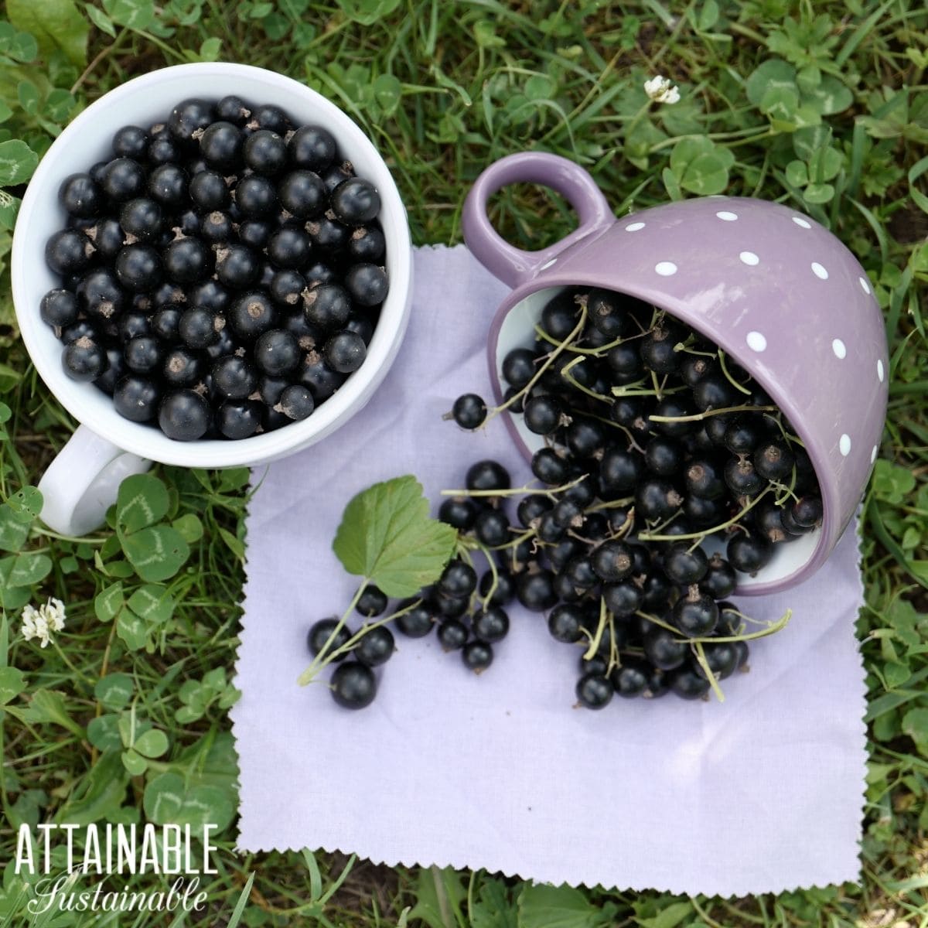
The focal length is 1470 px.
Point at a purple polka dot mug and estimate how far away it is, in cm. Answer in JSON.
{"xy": [723, 301], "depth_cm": 36.5}
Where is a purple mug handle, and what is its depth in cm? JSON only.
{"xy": [533, 173], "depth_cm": 41.4}
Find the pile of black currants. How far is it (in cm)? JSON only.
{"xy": [609, 510], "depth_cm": 42.6}
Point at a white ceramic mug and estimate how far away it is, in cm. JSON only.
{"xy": [89, 404], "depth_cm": 38.3}
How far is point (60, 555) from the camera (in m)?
0.449
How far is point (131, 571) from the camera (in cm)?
43.9
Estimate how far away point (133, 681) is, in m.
0.448
